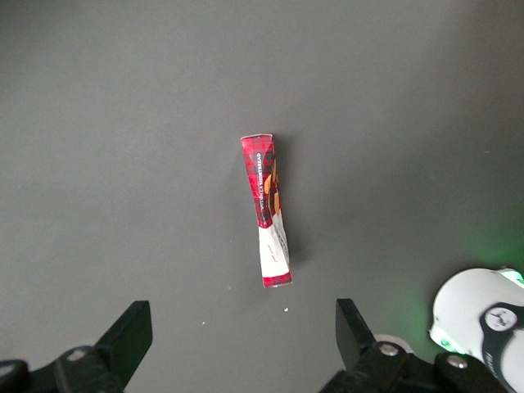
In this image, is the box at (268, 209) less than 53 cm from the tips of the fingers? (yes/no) Yes.
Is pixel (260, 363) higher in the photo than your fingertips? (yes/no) No.
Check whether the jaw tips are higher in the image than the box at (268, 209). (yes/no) No.
